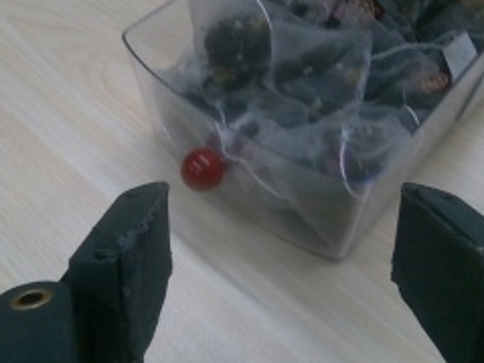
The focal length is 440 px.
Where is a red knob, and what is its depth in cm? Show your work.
Location: (205, 169)
Opposite edges: (181, 169), (225, 169)
Size in the image = 225 - 181 = 44 px
Real size ≈ 1.7 cm
Depth = focal length × real size / size in the image = 440 × 1.7 / 44 = 17.0 cm
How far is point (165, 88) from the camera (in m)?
0.173
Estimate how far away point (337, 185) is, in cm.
14.6
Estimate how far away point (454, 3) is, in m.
0.218
